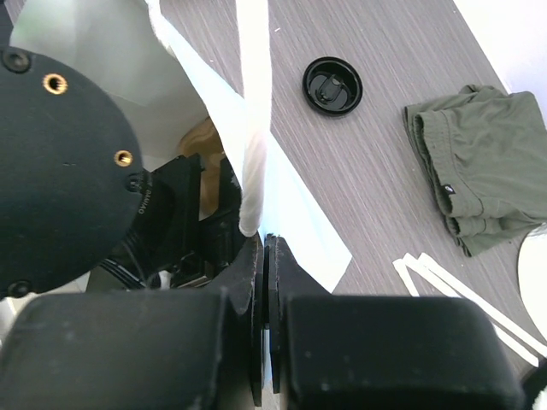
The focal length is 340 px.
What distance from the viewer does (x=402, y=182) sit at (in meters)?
0.490

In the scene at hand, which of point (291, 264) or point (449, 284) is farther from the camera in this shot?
point (449, 284)

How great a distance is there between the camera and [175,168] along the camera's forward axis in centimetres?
20.6

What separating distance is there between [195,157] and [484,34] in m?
0.643

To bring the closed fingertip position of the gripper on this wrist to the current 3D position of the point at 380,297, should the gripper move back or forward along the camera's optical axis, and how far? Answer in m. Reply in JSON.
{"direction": "back", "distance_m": 0.114}

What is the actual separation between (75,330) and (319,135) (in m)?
0.465

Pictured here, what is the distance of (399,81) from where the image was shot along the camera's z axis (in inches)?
21.16

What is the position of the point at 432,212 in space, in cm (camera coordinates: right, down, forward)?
(23.1, 1.1, 49.0)

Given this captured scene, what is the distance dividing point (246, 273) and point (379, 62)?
0.534 metres

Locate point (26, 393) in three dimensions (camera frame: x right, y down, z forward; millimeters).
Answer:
(-22, 16, 29)

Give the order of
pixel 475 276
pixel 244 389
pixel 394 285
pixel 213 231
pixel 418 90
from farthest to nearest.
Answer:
pixel 418 90 → pixel 475 276 → pixel 394 285 → pixel 213 231 → pixel 244 389

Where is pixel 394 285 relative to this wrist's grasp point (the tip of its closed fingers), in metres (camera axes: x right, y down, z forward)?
(0.163, 0.090, 0.297)

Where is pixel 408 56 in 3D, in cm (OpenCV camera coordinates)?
(22.3, -24.8, 55.5)

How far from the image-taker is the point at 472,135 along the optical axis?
51.2 cm

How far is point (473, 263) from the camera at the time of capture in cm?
48.5

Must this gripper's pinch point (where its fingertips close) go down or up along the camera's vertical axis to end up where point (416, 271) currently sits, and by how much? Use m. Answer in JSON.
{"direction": "down", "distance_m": 0.074}

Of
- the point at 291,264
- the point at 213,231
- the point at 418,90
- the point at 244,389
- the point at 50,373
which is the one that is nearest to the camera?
the point at 50,373

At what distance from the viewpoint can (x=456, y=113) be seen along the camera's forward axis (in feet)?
1.711

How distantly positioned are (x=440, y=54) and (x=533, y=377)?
0.515 m

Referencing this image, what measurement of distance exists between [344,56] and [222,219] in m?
0.435

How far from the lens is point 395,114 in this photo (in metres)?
0.519

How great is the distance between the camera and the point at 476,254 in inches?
19.27

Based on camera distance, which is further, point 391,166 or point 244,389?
point 391,166

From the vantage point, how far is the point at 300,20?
51.9 centimetres

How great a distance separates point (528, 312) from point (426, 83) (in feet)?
1.260

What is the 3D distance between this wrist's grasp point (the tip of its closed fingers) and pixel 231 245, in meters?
0.031

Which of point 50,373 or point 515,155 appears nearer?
point 50,373
